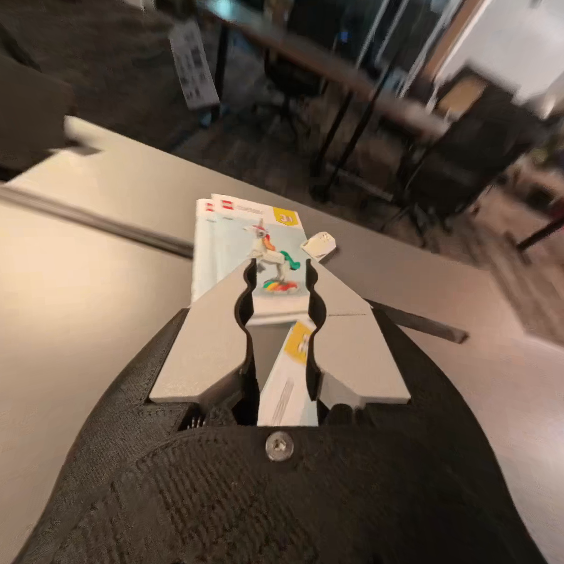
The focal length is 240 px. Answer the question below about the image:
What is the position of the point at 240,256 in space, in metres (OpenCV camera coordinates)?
(-0.047, -0.029, 0.268)

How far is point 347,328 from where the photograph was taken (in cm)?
8.5

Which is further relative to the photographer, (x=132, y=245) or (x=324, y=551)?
(x=132, y=245)

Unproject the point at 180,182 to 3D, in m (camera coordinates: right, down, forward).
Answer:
(-0.138, -0.136, 0.322)

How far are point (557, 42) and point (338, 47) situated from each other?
385.1cm

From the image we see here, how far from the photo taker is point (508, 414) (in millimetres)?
267

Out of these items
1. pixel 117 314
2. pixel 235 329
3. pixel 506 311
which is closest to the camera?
pixel 235 329

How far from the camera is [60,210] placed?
23.8 centimetres

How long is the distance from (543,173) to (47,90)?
3.099 m

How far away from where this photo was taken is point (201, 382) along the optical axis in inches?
2.65

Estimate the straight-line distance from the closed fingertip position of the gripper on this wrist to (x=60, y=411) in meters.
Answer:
0.174

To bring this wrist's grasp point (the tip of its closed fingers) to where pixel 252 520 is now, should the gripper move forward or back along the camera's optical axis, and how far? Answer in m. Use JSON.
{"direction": "back", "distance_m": 0.113}

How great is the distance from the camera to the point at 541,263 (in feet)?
8.824

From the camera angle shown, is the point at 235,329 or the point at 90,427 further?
the point at 235,329

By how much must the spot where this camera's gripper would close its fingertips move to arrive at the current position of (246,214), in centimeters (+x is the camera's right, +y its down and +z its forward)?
(-4.7, -7.6, 15.8)

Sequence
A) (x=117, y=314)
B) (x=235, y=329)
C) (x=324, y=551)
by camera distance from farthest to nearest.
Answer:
1. (x=117, y=314)
2. (x=235, y=329)
3. (x=324, y=551)

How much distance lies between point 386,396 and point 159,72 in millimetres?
3373

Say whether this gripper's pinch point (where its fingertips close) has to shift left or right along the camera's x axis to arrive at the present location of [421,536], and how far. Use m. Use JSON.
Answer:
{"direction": "right", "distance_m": 0.023}

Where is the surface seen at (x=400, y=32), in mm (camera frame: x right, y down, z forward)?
(639, -1342, 1272)

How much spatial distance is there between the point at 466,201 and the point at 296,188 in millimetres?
1223

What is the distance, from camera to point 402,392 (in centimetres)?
6.4

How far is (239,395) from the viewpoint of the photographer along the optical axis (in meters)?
0.073

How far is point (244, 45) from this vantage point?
3.908 metres

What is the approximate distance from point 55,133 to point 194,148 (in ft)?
5.811

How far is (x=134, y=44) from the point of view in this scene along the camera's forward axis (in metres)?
2.554

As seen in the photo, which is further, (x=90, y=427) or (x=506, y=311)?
(x=506, y=311)

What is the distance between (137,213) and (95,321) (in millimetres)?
133
